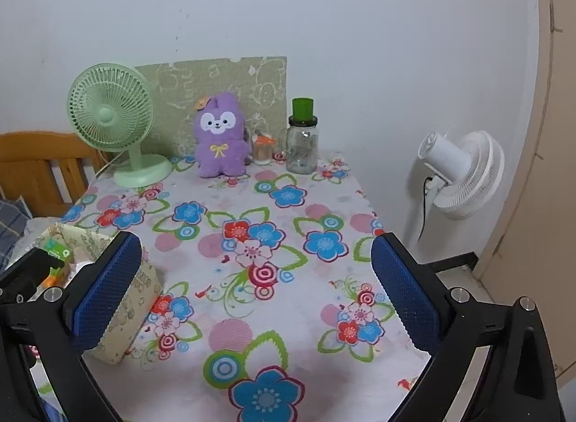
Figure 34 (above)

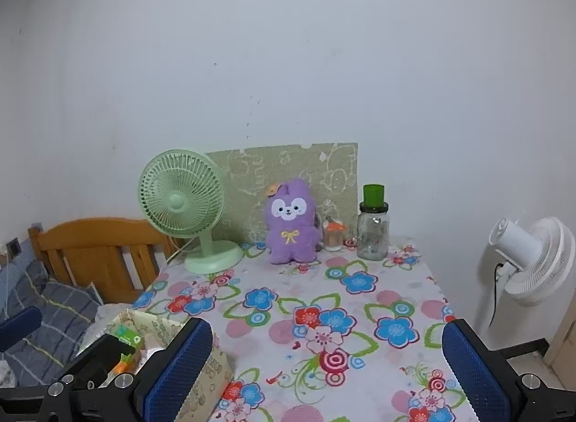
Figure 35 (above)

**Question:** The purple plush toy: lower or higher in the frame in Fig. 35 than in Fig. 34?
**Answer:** Lower.

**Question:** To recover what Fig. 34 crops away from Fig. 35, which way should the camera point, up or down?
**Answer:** Up.

